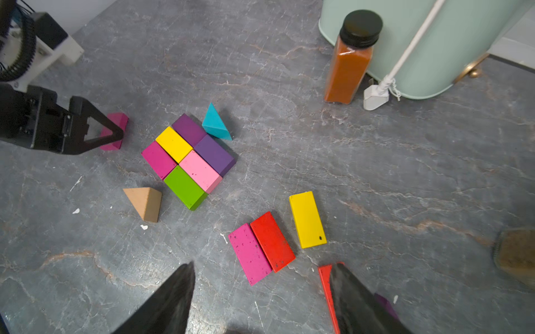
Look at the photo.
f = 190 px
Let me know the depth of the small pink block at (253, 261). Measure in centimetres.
about 21.9 cm
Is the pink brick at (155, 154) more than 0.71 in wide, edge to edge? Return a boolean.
true
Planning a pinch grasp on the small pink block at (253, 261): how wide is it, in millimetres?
about 29 mm
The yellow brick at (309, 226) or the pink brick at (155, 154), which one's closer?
the yellow brick
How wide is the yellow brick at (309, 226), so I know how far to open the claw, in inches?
about 1.2 in
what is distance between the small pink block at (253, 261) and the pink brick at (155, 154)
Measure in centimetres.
about 20.5 cm
